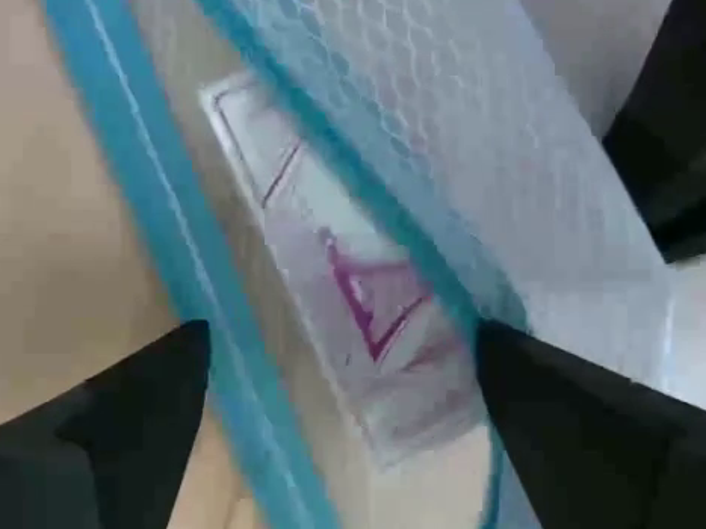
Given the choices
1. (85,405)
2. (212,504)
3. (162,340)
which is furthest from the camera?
(212,504)

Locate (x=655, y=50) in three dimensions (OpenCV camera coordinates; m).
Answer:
(0.070, -0.050, 0.119)

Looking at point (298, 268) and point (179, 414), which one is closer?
point (179, 414)

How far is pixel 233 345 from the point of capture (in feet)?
0.380

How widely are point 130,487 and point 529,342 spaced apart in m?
0.073

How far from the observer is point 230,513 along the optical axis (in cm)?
12.3

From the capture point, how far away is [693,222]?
5.23 inches

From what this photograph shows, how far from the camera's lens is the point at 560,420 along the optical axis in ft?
0.267

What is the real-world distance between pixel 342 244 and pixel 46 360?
0.247ft

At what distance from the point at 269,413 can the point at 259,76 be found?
3.20 inches

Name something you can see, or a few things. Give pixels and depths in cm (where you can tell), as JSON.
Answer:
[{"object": "mesh pouch", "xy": [436, 188]}, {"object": "white card", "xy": [349, 318], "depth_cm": 12.2}]

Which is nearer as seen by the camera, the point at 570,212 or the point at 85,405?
the point at 85,405

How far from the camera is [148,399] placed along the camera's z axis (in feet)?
0.230

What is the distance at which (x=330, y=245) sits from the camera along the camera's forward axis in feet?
0.396

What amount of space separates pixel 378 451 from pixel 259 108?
92mm

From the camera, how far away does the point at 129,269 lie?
0.111 meters

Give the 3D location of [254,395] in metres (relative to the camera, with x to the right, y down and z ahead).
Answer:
(-0.024, 0.032, 0.118)

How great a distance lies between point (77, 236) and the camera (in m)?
0.108
